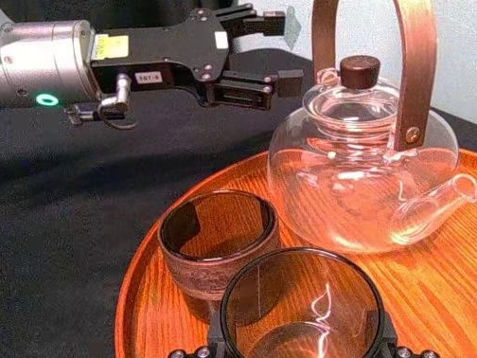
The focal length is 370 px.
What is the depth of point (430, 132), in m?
0.253
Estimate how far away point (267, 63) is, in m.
0.689
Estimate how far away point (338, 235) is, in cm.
25.5
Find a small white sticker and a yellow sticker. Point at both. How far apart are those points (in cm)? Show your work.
Small white sticker: pixel (148, 77), depth ≈ 27.1 cm
Yellow sticker: pixel (108, 46), depth ≈ 26.8 cm
Difference across the image ≈ 3.5 cm
Depth difference = 27.1 - 26.8 = 0.3 cm
Total distance = √(difference across the image² + depth difference²) = √(3.5² + 0.3²) = 3.5 cm
